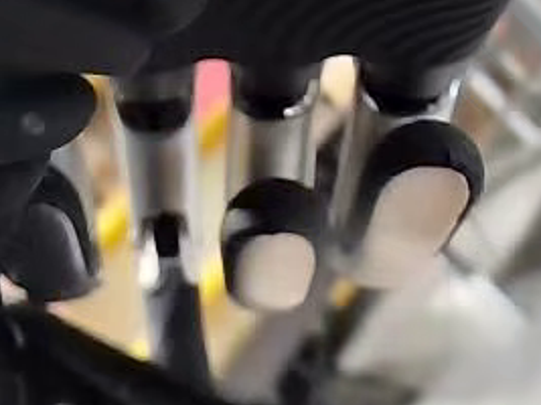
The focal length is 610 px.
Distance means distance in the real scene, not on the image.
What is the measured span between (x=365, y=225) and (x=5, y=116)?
75mm

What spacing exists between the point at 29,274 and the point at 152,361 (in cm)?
2.6

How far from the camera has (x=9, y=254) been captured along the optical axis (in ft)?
0.289

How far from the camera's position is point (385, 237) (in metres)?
0.117

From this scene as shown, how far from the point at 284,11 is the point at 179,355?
6.2cm

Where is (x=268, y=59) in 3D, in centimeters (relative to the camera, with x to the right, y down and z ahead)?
(-0.1, -1.9, 8.8)

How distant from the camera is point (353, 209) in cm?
11.5

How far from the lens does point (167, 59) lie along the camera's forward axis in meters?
0.088

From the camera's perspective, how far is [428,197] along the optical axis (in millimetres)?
109

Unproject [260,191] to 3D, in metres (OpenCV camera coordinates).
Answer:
(-0.002, -0.002, 0.123)

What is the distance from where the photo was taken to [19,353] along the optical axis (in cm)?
8.6

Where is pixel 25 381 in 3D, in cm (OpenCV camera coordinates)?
(-3.8, 2.8, 8.8)

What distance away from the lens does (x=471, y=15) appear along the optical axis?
78 millimetres

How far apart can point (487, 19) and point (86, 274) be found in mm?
76

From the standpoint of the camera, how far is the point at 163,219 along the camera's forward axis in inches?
4.62

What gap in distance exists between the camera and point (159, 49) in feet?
0.275
